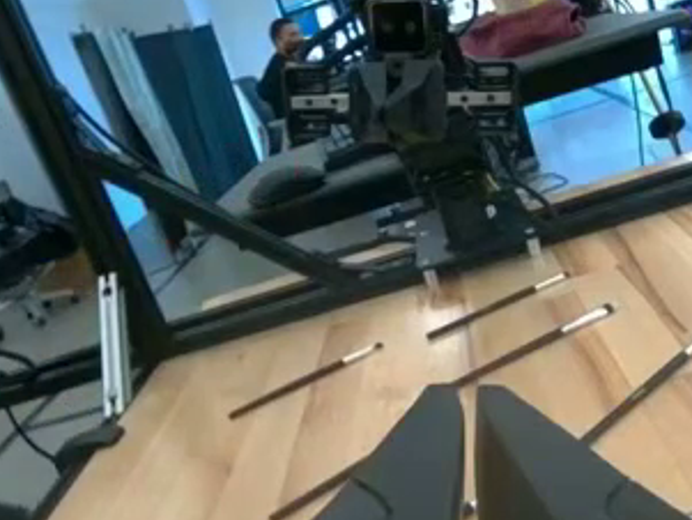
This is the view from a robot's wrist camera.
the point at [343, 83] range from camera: 60 cm
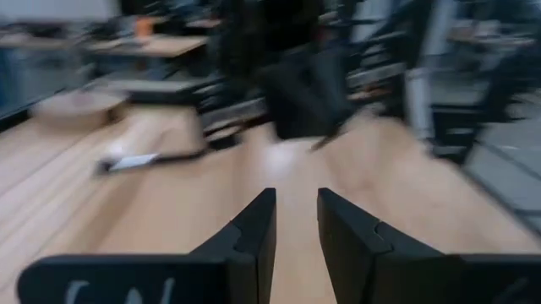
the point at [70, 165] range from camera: 37 cm
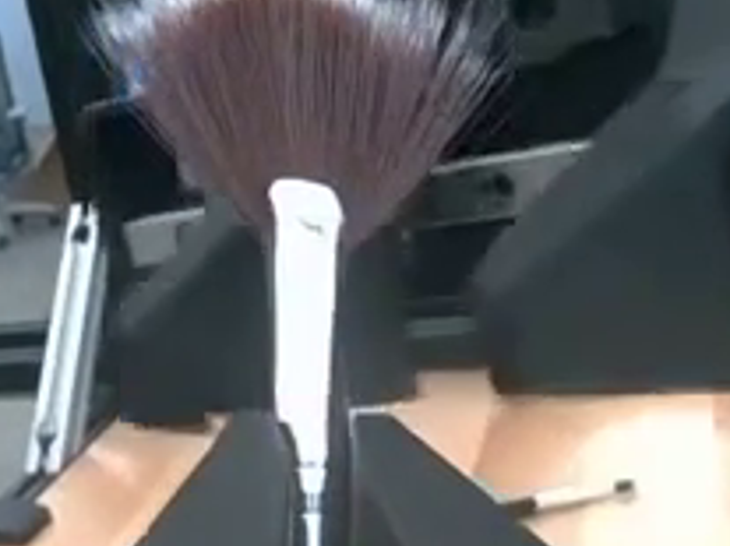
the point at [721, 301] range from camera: 14 cm
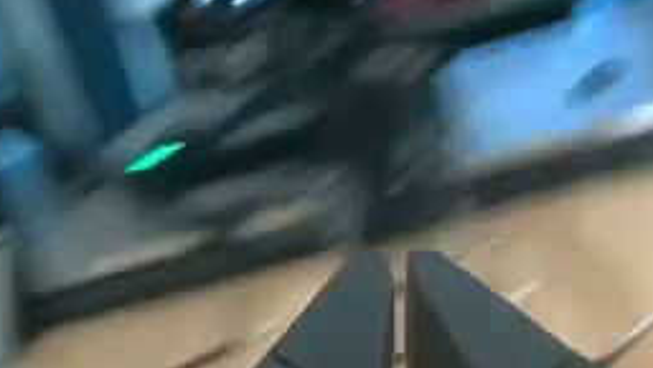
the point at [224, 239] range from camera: 80 cm
